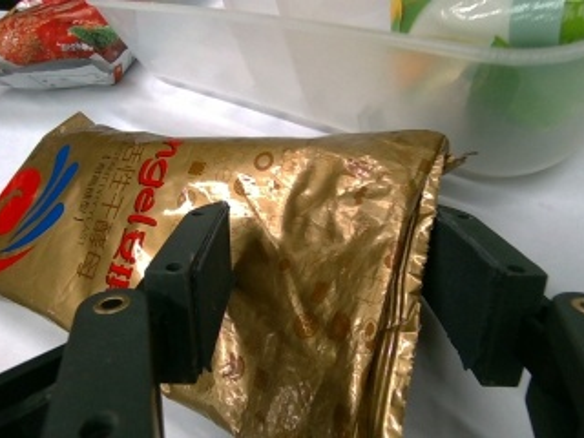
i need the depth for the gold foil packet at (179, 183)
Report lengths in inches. 4.7
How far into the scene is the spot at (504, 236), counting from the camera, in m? 0.114
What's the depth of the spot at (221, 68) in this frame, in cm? 16.6
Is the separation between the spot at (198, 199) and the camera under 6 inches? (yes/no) Yes
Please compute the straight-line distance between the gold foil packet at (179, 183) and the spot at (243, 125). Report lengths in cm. 7.0
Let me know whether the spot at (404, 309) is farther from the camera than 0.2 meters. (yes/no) No
